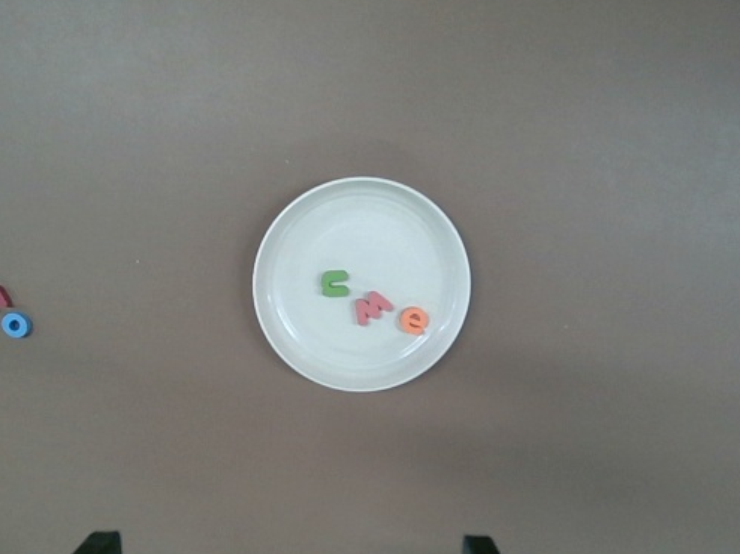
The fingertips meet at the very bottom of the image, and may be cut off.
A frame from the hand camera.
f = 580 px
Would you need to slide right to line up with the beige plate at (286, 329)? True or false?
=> False
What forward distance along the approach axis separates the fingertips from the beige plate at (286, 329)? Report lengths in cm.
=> 39.4 cm
